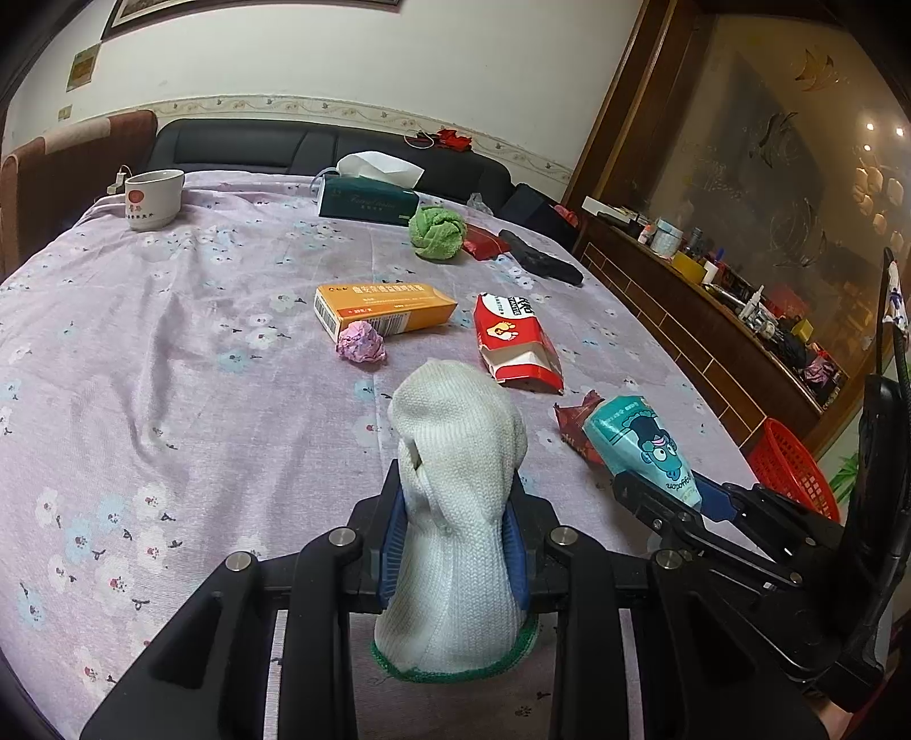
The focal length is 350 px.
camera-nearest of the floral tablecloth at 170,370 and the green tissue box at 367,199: The floral tablecloth.
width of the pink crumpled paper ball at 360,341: 3.1 cm.
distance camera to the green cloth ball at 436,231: 39.1 cm.
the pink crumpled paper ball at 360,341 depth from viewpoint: 20.9 cm.
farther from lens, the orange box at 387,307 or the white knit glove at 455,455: The orange box.
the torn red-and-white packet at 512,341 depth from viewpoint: 26.7 cm.
